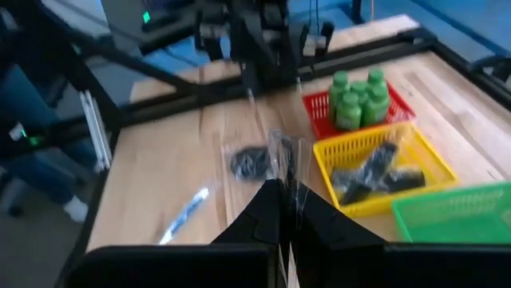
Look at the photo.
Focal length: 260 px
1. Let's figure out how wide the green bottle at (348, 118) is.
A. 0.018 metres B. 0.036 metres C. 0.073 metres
B. 0.036 metres
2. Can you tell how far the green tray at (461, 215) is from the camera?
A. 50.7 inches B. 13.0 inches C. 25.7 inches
B. 13.0 inches
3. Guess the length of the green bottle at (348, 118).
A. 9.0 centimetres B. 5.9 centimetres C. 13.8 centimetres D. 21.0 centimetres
B. 5.9 centimetres
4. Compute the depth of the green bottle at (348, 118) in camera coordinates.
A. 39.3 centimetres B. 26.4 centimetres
A. 39.3 centimetres
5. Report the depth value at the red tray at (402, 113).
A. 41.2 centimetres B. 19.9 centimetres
A. 41.2 centimetres
